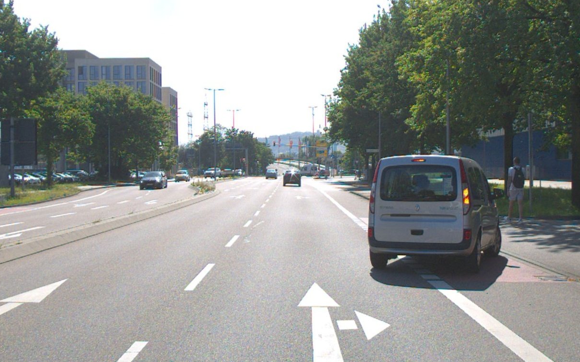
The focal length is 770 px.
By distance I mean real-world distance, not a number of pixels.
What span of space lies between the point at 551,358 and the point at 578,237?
11110mm

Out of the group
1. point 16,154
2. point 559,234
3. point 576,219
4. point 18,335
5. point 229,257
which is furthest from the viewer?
point 16,154

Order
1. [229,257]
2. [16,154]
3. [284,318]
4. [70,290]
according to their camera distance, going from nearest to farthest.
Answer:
[284,318], [70,290], [229,257], [16,154]

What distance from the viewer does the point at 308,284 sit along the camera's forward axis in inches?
415

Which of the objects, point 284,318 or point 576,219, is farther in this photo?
point 576,219

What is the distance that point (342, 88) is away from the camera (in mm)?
77166

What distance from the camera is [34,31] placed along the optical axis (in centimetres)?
4892

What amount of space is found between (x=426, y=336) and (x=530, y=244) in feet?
31.9

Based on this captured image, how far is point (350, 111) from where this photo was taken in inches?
2830

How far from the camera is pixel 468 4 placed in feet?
95.3

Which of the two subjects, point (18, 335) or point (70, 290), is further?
point (70, 290)

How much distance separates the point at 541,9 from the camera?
35.1m

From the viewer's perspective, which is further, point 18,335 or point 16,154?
point 16,154

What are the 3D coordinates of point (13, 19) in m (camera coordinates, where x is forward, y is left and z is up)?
(48.68, 17.34, 9.67)

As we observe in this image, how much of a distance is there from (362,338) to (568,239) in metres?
10.5

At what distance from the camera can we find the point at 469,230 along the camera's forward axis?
11657 mm

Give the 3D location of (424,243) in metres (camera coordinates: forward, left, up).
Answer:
(11.80, -2.05, -0.91)

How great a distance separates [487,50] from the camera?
103 feet

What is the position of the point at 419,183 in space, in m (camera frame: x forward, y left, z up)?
(13.69, -2.31, -0.04)

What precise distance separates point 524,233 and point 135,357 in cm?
1379

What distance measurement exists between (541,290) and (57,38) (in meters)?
46.2

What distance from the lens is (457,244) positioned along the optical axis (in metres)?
11.6

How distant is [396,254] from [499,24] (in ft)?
57.3
